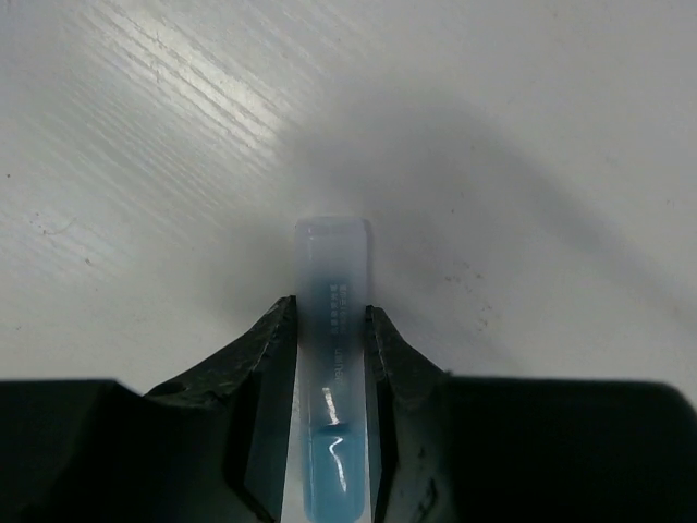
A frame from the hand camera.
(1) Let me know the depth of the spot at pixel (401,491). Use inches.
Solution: 2.4 inches
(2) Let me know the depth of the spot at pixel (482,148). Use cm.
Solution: 14.2 centimetres
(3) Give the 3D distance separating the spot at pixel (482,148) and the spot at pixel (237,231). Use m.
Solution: 0.086 metres
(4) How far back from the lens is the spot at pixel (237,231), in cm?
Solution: 14.2 centimetres
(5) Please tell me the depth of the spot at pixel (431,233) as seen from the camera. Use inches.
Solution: 5.8 inches
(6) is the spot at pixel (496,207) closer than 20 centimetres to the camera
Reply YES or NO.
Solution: YES
